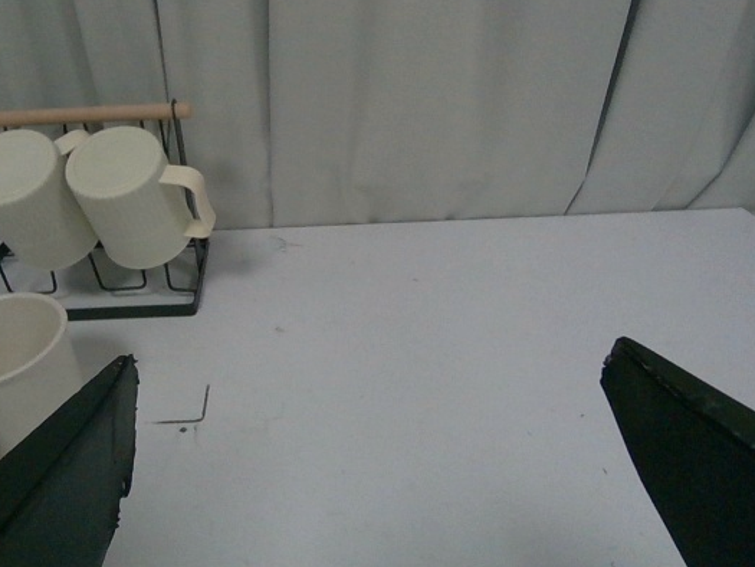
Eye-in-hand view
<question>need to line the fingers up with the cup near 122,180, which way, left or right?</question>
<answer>That's left.</answer>
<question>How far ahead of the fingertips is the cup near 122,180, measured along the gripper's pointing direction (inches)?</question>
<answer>That'd be 12.3 in.</answer>
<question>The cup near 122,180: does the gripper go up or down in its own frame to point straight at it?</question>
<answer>Go down.</answer>
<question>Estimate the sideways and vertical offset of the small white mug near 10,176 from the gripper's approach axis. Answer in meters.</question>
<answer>Move 0.228 m left and 0.110 m down.</answer>
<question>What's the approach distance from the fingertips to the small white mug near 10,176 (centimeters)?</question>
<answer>31.5 cm along the approach axis.</answer>
